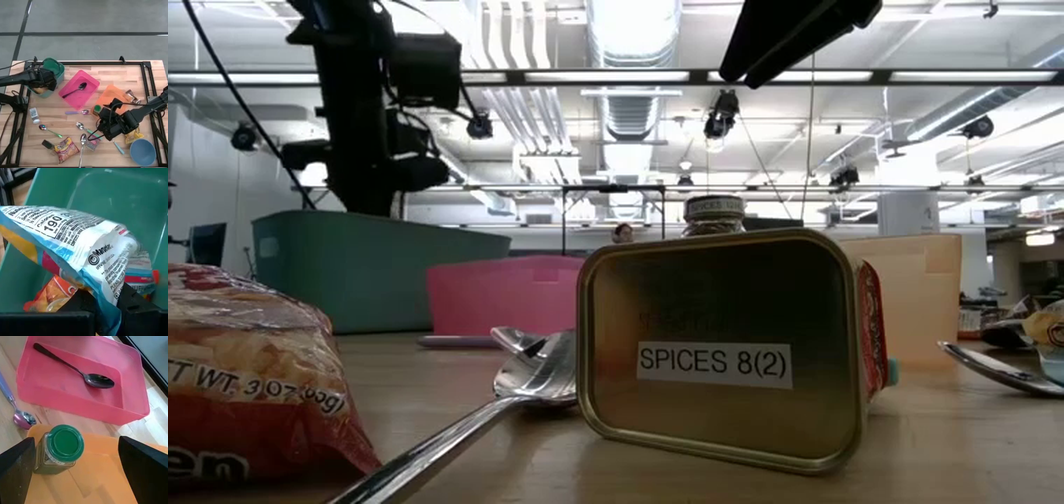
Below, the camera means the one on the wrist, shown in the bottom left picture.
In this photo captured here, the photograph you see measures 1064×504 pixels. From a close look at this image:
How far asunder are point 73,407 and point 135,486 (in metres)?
0.240

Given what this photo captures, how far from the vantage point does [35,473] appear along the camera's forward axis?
0.858ft

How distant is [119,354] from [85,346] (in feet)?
0.283

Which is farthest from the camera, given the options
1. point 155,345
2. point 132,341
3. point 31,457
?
point 155,345

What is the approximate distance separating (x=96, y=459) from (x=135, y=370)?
0.225 m

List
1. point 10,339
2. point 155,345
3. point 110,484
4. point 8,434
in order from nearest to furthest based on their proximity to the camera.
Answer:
point 8,434 → point 110,484 → point 10,339 → point 155,345

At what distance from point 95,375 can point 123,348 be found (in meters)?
0.098

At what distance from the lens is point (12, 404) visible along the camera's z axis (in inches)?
11.67

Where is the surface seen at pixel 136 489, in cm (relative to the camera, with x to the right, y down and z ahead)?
(2.7, 3.6, 9.2)

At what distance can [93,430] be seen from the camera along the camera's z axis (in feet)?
1.141

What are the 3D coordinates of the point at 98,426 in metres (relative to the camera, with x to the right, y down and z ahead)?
(0.028, 0.014, 0.357)

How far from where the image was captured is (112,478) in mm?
320

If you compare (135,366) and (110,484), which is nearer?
(110,484)

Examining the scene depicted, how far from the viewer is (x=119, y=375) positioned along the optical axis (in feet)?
1.496

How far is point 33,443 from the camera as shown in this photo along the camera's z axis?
0.099 m

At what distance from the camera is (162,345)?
253.3 centimetres

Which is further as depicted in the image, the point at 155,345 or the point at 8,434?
the point at 155,345

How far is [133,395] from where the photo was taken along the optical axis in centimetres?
39.0

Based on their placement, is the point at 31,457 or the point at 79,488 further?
the point at 79,488

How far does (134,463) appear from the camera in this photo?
0.091 m

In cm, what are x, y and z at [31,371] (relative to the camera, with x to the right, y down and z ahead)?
(-11.0, -10.1, 34.6)

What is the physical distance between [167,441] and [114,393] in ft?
0.542

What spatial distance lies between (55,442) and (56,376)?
8.63 inches
